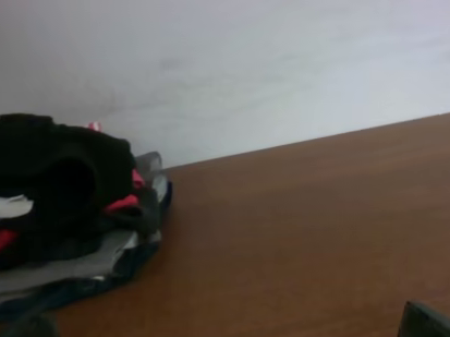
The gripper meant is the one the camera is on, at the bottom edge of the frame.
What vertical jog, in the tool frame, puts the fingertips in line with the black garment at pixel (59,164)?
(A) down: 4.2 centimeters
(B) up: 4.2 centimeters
A

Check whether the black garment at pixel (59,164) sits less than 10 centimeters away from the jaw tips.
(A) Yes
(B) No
B

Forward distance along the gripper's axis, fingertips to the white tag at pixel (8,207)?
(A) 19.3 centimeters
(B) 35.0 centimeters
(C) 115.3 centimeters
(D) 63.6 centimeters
A

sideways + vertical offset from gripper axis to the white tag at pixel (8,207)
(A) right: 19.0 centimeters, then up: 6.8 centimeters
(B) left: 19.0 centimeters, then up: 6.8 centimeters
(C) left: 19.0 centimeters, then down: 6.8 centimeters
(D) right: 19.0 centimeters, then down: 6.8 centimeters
C

